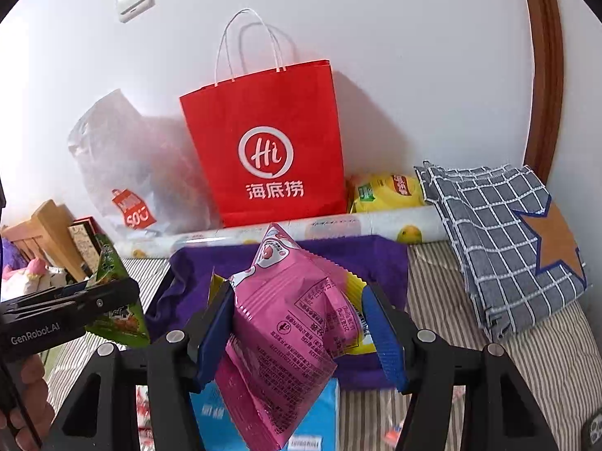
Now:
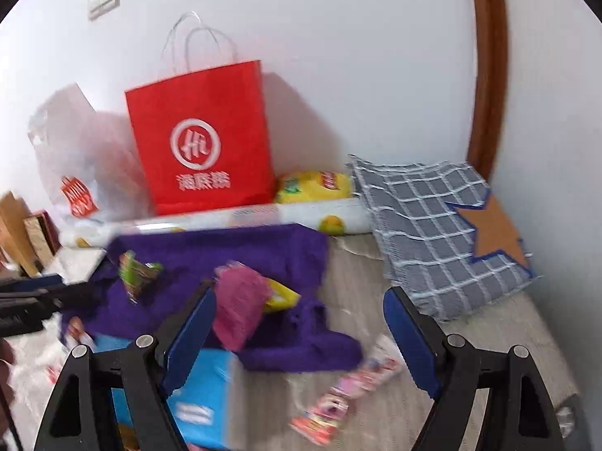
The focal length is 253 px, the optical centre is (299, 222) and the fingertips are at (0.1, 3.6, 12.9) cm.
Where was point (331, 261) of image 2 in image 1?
[412, 273]
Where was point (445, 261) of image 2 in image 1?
[515, 273]
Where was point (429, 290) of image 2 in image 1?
[504, 304]
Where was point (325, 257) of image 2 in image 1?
[407, 270]
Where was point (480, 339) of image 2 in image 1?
[539, 351]
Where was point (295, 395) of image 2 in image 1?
[387, 411]
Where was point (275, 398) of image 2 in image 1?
[368, 415]
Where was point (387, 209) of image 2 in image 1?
[464, 222]
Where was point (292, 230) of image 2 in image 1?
[371, 240]
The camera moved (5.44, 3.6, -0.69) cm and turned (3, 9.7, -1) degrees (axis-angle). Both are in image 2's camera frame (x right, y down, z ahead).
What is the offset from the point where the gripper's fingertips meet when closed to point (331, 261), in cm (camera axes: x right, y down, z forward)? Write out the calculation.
Match in image 1: (412, 273)
Lens distortion: too large to triangulate
Estimated depth: about 35.8 cm
Right of the camera = (x - centre x) * depth / focal length = (331 - 299) * 35.8 / 253 = 4.5 cm
Down from the camera = (y - centre y) * depth / focal length = (261 - 222) * 35.8 / 253 = 5.5 cm
Offset = (right, down, depth) - fingertips = (4.5, 5.5, 35.8) - (0.1, 3.6, 12.9) = (4.4, 1.9, 22.9) cm
Between the fingers? no
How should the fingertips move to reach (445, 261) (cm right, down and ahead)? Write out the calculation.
Match in image 1: (515, 273)
Lens distortion: too large to triangulate
Estimated depth: about 29.2 cm
Right of the camera: about 19.3 cm
Down from the camera: about 5.2 cm
Offset = (right, down, depth) - fingertips = (19.3, 5.2, 29.2) - (0.1, 3.6, 12.9) = (19.2, 1.6, 16.3) cm
Between the fingers? no
